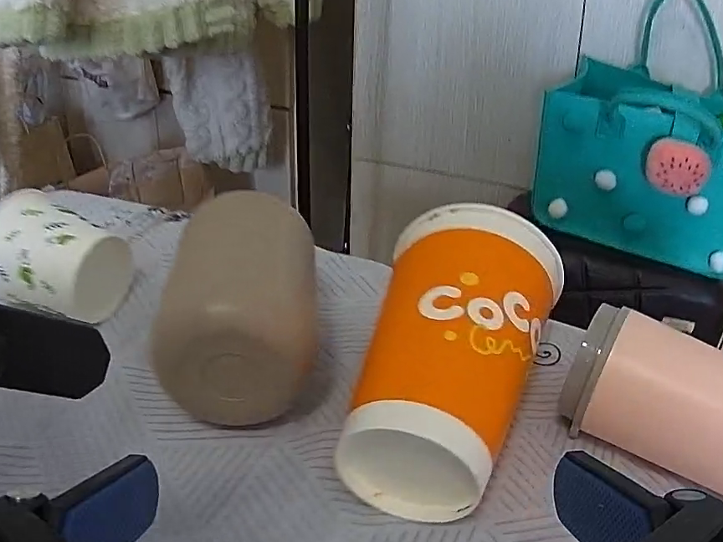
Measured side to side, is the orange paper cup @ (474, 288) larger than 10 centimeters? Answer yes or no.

no

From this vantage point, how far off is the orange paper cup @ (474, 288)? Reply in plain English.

It's 25.8 centimeters away.

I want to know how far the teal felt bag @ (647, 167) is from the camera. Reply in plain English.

Estimated at 65.2 centimeters.

